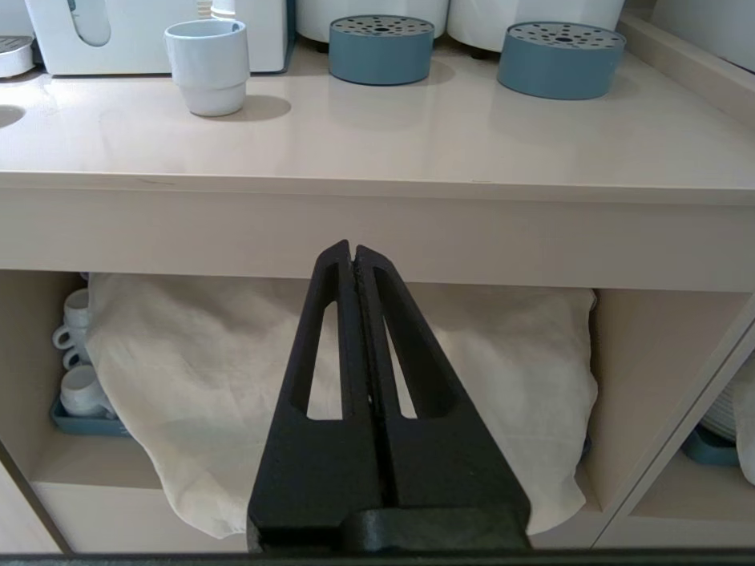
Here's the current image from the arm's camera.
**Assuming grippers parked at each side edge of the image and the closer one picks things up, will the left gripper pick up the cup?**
yes

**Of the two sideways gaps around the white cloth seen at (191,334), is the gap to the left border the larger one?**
no

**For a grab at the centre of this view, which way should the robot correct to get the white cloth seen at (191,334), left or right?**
left

